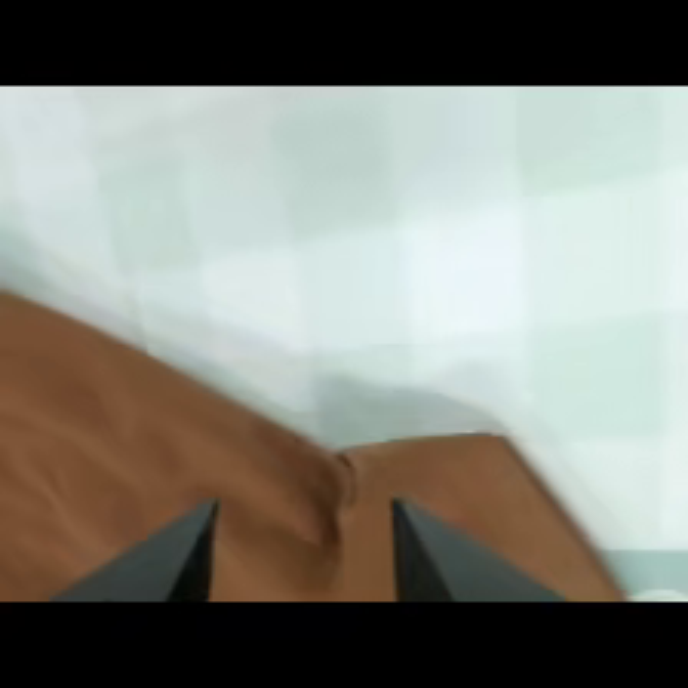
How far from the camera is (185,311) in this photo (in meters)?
0.291

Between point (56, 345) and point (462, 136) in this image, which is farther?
point (56, 345)

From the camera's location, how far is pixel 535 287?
0.237m

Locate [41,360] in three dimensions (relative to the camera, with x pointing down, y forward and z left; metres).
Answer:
(-0.010, 0.321, 0.117)

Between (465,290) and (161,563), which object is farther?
(465,290)

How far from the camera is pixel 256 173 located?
0.263m

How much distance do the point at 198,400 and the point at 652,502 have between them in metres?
0.177

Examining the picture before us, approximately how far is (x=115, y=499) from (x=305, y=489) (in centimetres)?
9.5

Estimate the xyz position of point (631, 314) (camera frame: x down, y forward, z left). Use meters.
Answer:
(-0.022, 0.229, -0.108)

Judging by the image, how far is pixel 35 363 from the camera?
322 mm

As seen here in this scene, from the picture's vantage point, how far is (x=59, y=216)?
0.300 meters

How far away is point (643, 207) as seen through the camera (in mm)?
219

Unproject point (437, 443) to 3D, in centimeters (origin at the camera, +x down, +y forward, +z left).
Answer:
(2.3, 26.5, -5.2)

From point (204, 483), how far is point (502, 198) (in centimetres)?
16.6

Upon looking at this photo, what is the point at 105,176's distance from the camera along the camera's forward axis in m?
0.286

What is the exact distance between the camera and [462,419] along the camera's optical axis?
0.854ft

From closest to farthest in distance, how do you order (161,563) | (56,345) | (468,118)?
(161,563), (468,118), (56,345)

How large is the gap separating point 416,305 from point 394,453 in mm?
57

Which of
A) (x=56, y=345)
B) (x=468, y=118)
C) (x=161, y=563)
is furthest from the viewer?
(x=56, y=345)

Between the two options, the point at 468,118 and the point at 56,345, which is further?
the point at 56,345

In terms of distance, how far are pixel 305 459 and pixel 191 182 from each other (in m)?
0.118

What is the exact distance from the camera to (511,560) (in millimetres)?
263

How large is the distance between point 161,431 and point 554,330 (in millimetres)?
165
